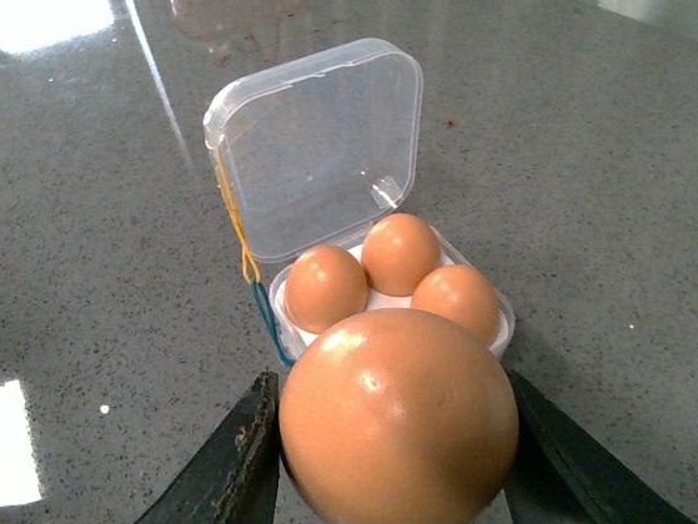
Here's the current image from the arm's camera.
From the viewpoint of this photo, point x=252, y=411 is 3.3 inches away.
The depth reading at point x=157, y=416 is 9.9 inches.
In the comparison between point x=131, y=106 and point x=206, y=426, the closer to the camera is point x=206, y=426.
